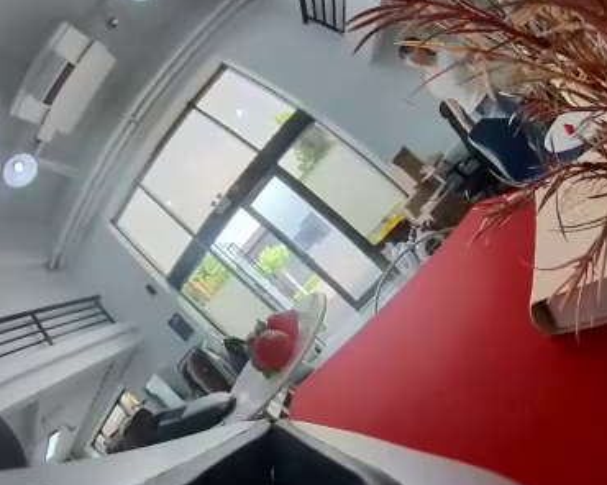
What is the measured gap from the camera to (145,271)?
12.017ft

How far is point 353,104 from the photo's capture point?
3.46m

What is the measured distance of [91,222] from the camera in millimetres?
3789

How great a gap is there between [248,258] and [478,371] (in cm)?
380.5

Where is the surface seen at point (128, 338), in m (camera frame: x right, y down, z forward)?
(-2.956, 1.500, 3.339)

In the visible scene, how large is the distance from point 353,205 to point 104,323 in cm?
465.0

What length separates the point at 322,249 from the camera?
373.8 centimetres

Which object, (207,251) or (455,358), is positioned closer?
(455,358)

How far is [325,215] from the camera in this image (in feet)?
12.26

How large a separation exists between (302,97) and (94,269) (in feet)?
15.17

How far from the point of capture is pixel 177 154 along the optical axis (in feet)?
13.34

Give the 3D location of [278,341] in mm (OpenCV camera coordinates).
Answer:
(-19, 77, 182)

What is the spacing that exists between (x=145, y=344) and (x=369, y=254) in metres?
4.05

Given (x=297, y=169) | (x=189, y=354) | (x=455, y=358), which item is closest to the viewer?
(x=455, y=358)

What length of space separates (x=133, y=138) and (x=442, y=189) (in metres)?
4.67

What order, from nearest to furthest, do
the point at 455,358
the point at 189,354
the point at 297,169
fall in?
the point at 455,358, the point at 189,354, the point at 297,169

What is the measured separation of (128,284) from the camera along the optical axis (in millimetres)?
3660

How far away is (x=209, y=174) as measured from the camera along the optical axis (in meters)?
3.98

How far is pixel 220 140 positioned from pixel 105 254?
2.89 meters

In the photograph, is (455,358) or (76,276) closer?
(455,358)

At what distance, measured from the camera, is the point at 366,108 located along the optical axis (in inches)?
135.24

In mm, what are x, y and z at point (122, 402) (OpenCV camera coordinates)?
(-3977, 3319, 3779)
